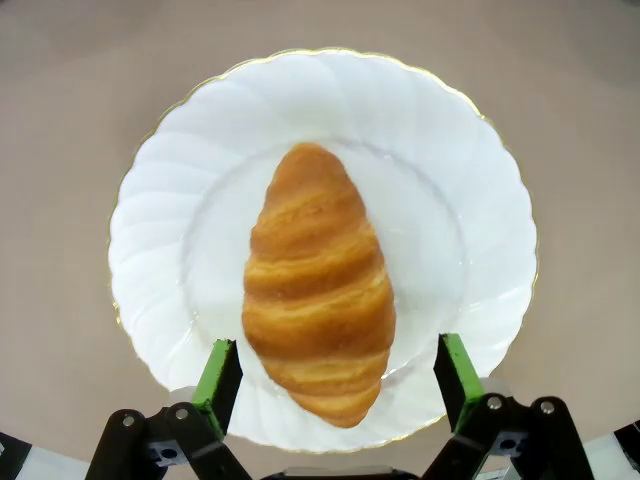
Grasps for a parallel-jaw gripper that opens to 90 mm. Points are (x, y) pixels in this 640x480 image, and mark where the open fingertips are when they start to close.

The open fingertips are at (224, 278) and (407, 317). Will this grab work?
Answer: Yes

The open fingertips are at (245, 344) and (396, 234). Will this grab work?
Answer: Yes

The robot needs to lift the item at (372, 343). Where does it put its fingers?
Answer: [[222, 302], [412, 308]]

